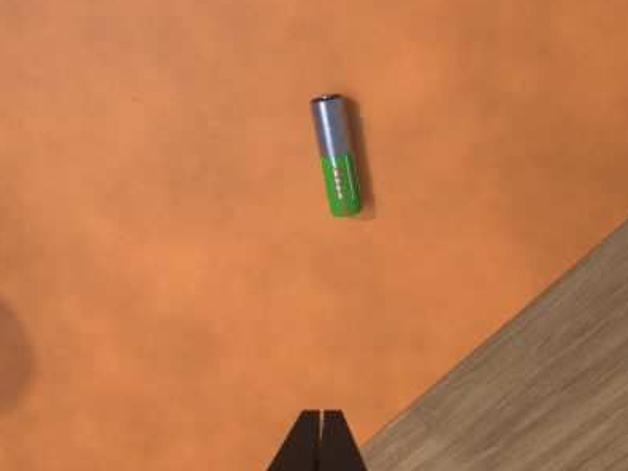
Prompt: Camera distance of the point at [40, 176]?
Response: 28.5 cm

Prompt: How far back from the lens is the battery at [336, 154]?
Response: 25.4 cm

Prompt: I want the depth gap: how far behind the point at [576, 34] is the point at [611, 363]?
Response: 77.4 cm

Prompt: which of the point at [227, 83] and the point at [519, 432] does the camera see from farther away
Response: The point at [519, 432]

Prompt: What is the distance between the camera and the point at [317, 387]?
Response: 31.3 cm

